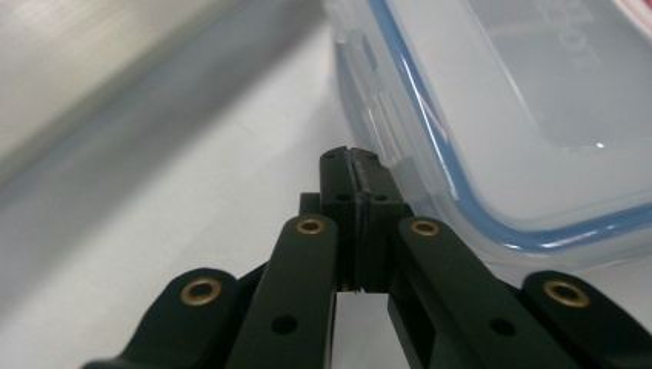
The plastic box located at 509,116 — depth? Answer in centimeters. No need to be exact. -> 17 cm
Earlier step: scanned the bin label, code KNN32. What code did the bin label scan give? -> KNN32
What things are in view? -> A black gripper, a clear plastic container with a blue seal, and part of a pale flat-sided object on a white surface.
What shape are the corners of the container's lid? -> Rounded
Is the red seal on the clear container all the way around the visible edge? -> The seal is blue, not red.
